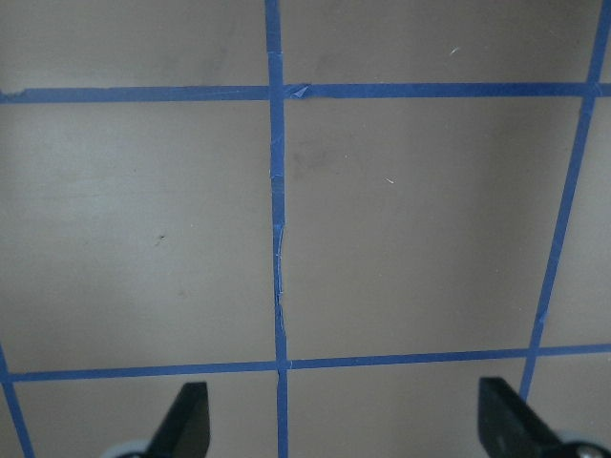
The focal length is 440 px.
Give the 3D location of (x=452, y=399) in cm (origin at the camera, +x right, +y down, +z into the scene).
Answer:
(14.2, 16.6, 43.4)

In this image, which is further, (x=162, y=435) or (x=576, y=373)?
(x=576, y=373)

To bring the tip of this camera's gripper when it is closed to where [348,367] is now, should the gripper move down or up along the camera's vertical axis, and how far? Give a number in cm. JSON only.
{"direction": "down", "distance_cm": 6.9}

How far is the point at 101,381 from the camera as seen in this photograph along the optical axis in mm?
395

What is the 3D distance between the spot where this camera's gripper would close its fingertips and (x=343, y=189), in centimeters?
20.8

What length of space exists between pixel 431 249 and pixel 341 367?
13.8 centimetres

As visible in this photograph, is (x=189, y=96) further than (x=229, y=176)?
No

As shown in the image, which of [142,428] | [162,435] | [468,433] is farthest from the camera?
[468,433]

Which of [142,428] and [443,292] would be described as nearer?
[443,292]

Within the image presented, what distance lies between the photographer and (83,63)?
0.300 m

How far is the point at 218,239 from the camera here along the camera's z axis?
35.4 centimetres

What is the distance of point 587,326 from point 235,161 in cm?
35.7

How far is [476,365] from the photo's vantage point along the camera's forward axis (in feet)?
1.382

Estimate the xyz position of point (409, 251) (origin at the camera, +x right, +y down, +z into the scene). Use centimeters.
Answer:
(8.5, 1.7, 37.1)

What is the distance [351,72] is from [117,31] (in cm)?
16.0

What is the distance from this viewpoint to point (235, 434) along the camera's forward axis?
43.0cm

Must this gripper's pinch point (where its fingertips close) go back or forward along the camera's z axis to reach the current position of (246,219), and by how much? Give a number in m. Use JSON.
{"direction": "forward", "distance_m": 0.190}

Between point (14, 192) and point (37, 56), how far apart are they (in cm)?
10.1

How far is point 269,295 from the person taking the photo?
1.234ft

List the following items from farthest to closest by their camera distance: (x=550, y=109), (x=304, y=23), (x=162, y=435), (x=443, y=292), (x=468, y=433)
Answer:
(x=468, y=433) > (x=443, y=292) > (x=550, y=109) > (x=304, y=23) > (x=162, y=435)

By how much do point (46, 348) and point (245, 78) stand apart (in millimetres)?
284

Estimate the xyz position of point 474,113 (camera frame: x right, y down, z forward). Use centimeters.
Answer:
(12.6, -8.8, 33.2)

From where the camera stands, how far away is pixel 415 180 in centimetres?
34.9

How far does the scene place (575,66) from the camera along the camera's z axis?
32.5cm

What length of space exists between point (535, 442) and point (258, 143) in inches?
10.46

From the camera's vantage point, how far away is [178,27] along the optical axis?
0.296 meters

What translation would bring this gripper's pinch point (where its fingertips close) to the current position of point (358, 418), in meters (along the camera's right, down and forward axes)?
(0.038, 0.127, 0.274)
